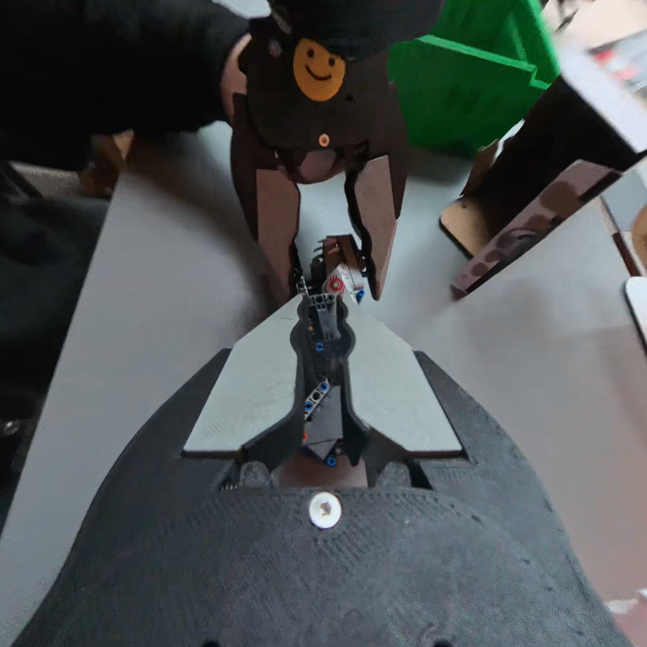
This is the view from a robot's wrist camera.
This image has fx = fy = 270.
Which has the larger depth value, the surface at (408, 306) or the wooden stand near (465, 224)?
wooden stand near (465, 224)
Which has the larger depth value, the surface at (640, 142) or the surface at (478, 155)?
surface at (478, 155)
Which has the larger depth value, the surface at (637, 24) or the surface at (411, 277)?
surface at (637, 24)
Which has the larger depth value, the surface at (493, 316) or the surface at (220, 431)?
surface at (493, 316)
How far is it from the surface at (637, 24) over to the wooden stand near (465, 224)? In cm, please. Just the number.
439.2
